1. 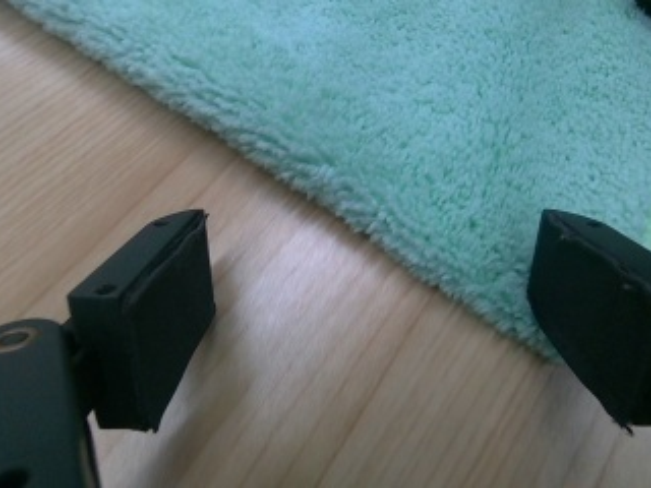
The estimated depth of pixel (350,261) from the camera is four inches.
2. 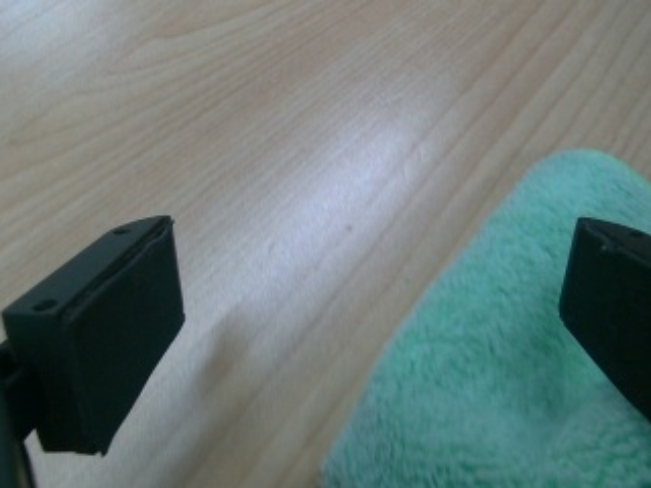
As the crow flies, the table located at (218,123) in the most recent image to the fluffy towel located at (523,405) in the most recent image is five inches.
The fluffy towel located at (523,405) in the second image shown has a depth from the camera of four inches.
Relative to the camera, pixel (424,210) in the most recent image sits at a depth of six inches.
